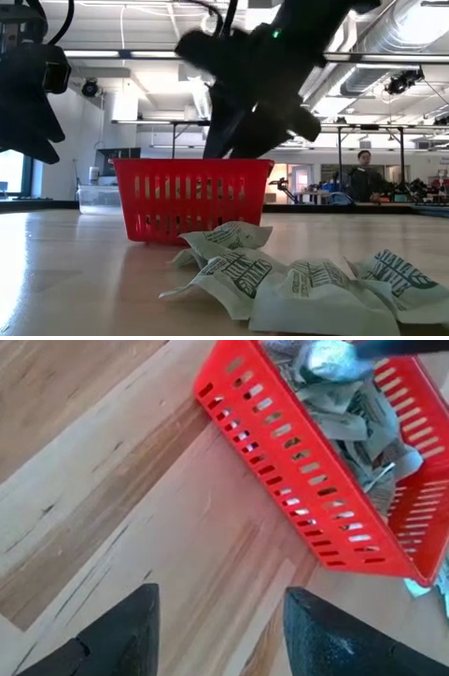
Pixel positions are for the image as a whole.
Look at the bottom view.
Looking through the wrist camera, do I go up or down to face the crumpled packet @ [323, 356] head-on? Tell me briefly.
Up, in its own frame.

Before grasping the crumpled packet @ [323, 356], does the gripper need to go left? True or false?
False.

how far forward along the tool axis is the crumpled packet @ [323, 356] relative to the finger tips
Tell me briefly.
The crumpled packet @ [323, 356]: 124 millimeters.

